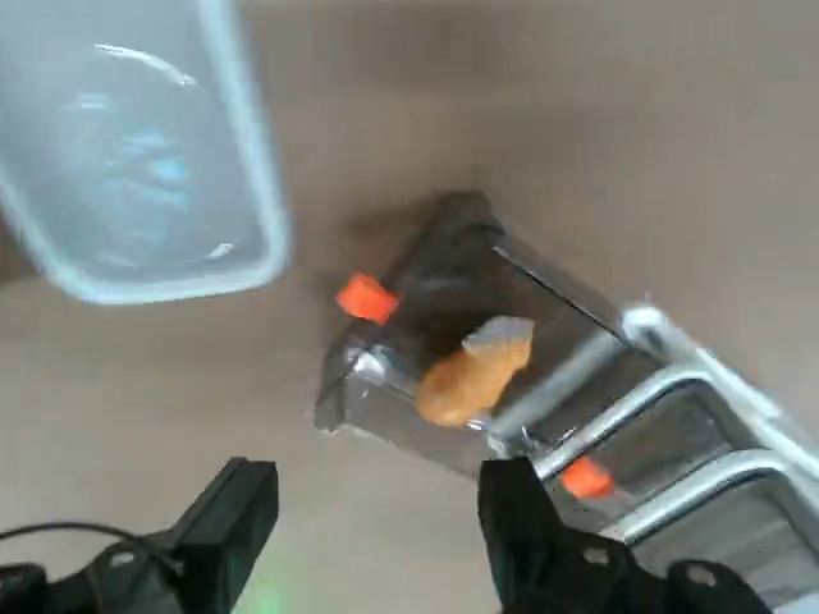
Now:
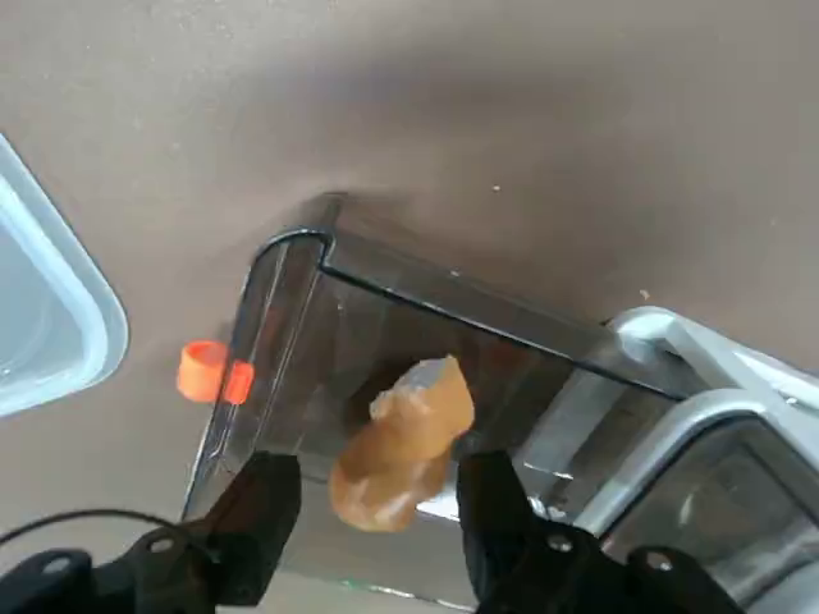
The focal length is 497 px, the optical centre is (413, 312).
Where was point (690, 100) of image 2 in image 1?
[712, 185]
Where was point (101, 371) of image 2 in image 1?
[263, 281]
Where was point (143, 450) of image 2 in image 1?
[265, 344]
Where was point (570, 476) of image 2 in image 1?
[561, 409]
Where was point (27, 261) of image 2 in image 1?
[244, 193]
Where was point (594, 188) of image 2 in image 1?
[639, 225]
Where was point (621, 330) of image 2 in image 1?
[626, 315]
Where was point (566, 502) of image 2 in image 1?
[552, 426]
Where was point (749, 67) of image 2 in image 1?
[750, 174]
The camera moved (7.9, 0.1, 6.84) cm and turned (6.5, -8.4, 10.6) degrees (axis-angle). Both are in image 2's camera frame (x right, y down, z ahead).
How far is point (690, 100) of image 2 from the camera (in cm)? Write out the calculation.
In image 1: (712, 185)
Lens distortion: small
Corrected for the turn = (712, 185) rotated by (-6.5, 8.4, -10.6) degrees = (783, 171)
Disparity in x = 783 - 690 = 93 px
Pixels from centre = 783 - 413 = 370 px
Depth = (focal length × move right - pixels from centre × move ahead) / disparity = (497 × 7.9 - 370 × 6.84) / 93 = (3926.3 - 2530.8) / 93 = 1395.5 / 93 = 15.0 cm
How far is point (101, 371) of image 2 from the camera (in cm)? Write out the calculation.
In image 1: (263, 281)
Lens distortion: small
Corrected for the turn = (263, 281) rotated by (-6.5, 8.4, -10.6) degrees = (341, 358)
Disparity in x = 341 - 101 = 240 px
Pixels from centre = 341 - 413 = -72 px
Depth = (focal length × move right - pixels from centre × move ahead) / disparity = (497 × 7.9 - (-72) × 6.84) / 240 = (3926.3 - (-492.48)) / 240 = 4418.78 / 240 = 18.4 cm
